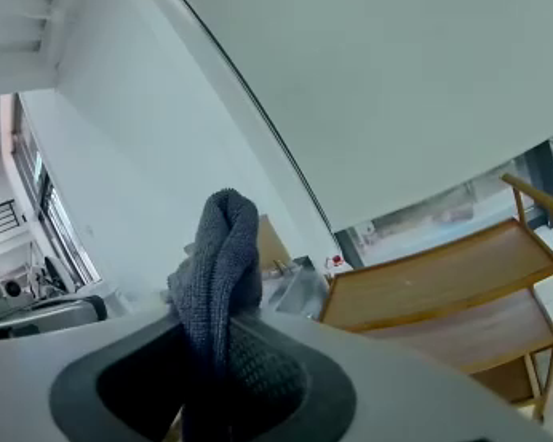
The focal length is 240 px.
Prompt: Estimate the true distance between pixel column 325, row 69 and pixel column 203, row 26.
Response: about 64.4cm

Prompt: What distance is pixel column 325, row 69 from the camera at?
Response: about 82.7cm

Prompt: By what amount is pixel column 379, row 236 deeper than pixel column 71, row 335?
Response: about 140.7cm

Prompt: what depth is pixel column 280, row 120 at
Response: about 99.2cm

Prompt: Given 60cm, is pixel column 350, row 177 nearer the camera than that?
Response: no

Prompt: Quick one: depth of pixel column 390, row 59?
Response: about 72.7cm

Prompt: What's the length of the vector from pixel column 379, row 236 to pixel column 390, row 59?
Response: about 99.3cm

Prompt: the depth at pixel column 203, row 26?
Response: about 90.3cm

